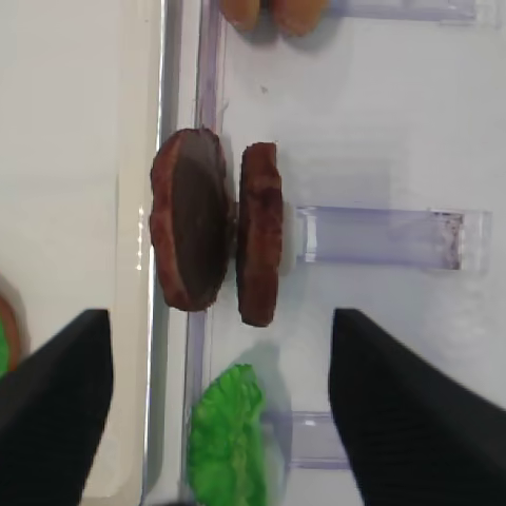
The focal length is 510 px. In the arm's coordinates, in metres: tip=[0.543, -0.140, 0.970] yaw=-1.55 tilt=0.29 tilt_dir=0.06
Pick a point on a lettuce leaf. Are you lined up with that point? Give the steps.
Lettuce leaf: at (225, 468)
Going straight down, the gripper lands at: (221, 259)
Error right in the image: about 0.003 m
Error up in the image: about -0.126 m
Image right, in the arm's axes = (cos(yaw), sin(yaw)) = (cos(-1.55), sin(-1.55)) = (0.021, -1.000)
Image up, in the arm's axes = (-sin(yaw), cos(yaw)) = (1.000, 0.021)
Move = error right * image right + error up * image up = 0.003 * (0.021, -1.000) + (-0.126) * (1.000, 0.021) = (-0.126, -0.006) m
Goal = tip + move = (0.543, -0.140) + (-0.126, -0.006) = (0.417, -0.146) m
Distance to move = sqrt((-0.126)^2 + (-0.006)^2) = 0.126 m
Lined up (within 0.02 m)? 0.126 >= 0.02, so no
